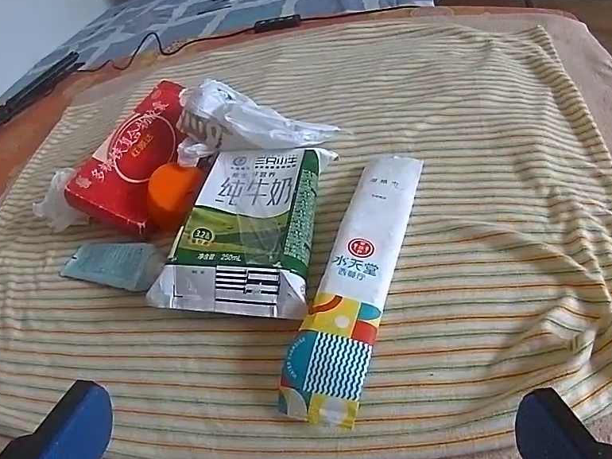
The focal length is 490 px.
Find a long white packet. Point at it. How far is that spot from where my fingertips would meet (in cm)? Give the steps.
Where the fingertips would meet: pixel (313, 377), depth ≈ 12.9 cm
Long white packet: pixel (354, 287), depth ≈ 25.4 cm
Ahead = object depth - fingertip depth = 25.4 - 12.9 = 12.5 cm
Right of the fingertips ≈ 2.2 cm
Down from the fingertips ≈ -1.3 cm
Distance = √(ahead² + right² + down²) = √(12.5² + 2.2² + (-1.3)²) = 12.8 cm
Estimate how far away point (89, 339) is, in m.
0.294
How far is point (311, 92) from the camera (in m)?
0.447
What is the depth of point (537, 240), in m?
0.265
